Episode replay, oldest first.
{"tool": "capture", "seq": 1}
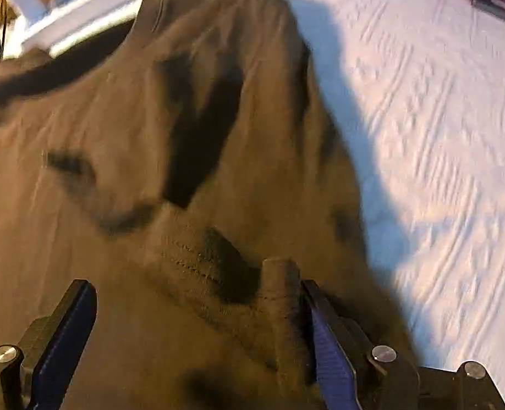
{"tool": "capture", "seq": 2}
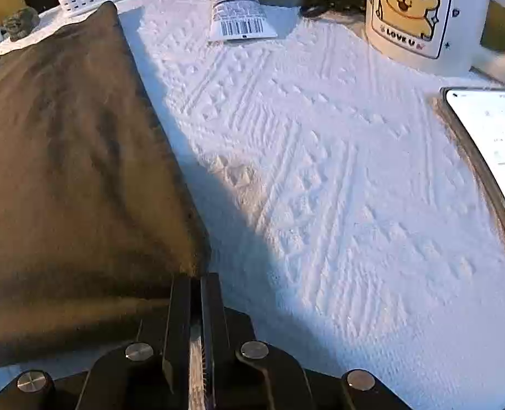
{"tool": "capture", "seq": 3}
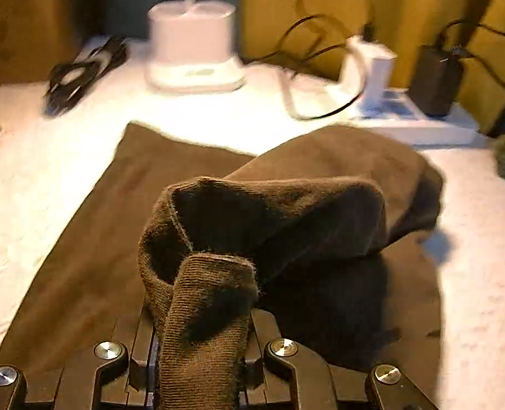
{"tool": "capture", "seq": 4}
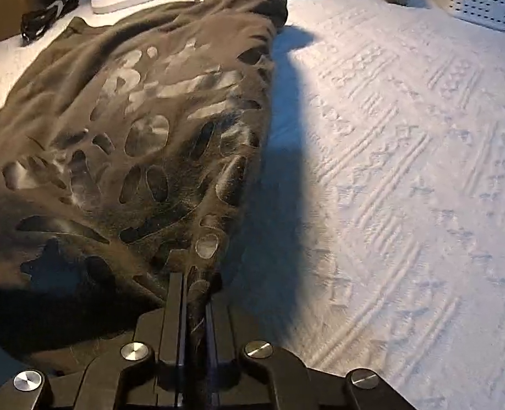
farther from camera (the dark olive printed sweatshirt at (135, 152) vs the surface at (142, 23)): The surface at (142, 23).
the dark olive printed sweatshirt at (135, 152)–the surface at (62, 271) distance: 6.6cm.
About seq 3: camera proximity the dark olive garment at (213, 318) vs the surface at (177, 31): The dark olive garment at (213, 318).
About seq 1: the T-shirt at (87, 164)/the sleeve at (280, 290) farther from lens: The T-shirt.
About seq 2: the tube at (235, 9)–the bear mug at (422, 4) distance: 14.9cm.
